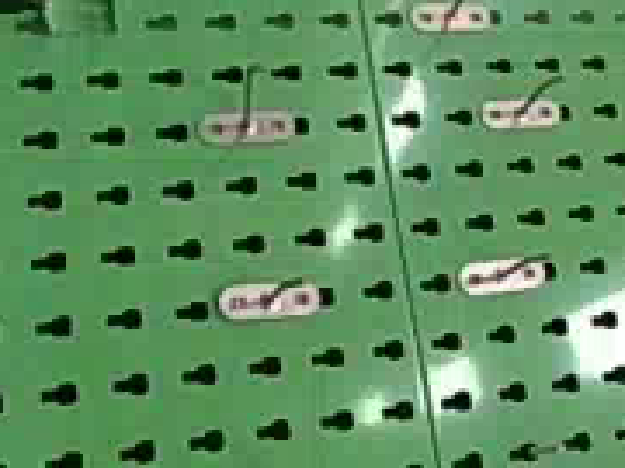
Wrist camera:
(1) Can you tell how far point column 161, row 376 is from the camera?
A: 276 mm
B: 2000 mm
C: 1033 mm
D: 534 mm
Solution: D
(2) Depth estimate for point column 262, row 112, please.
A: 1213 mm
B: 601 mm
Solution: B
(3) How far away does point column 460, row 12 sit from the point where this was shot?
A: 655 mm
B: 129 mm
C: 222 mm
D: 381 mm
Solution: A
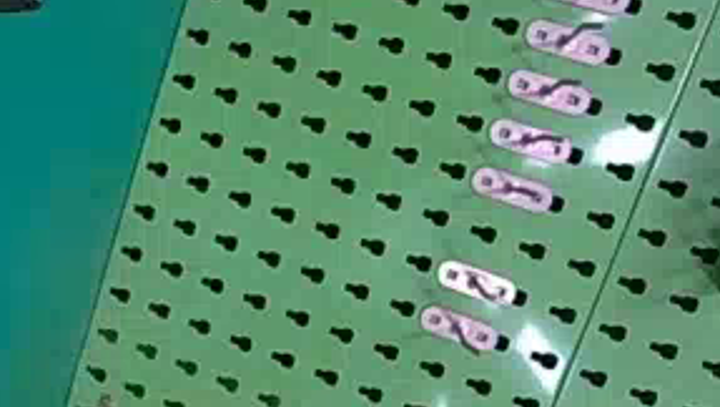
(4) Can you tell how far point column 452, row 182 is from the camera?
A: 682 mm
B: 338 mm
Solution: A
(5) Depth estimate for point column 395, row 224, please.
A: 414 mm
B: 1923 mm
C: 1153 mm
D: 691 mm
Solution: D
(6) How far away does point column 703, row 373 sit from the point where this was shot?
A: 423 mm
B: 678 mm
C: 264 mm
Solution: B
